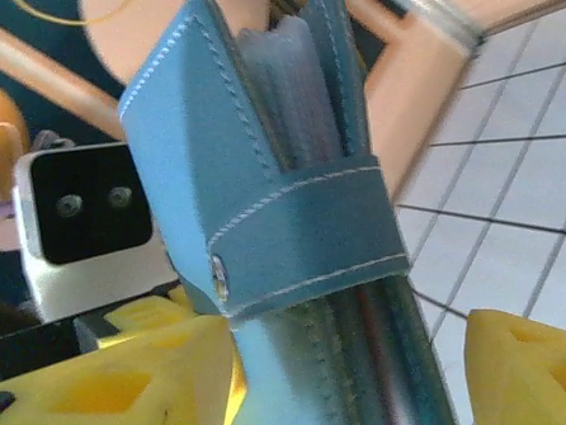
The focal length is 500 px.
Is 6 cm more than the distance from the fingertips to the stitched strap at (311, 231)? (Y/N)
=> Y
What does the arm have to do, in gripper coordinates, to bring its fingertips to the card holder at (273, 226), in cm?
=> 1.3 cm left, 2.2 cm up and 0.5 cm forward
